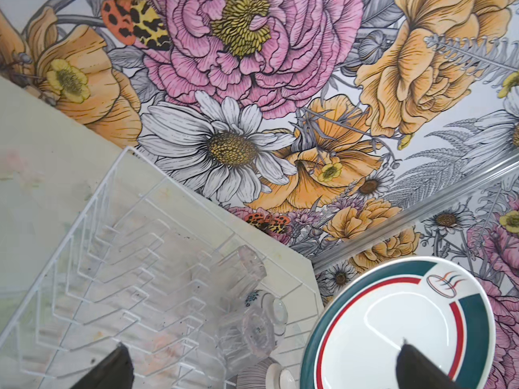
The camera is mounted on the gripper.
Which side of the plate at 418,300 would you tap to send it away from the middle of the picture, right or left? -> left
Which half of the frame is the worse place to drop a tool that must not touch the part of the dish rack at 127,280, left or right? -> left
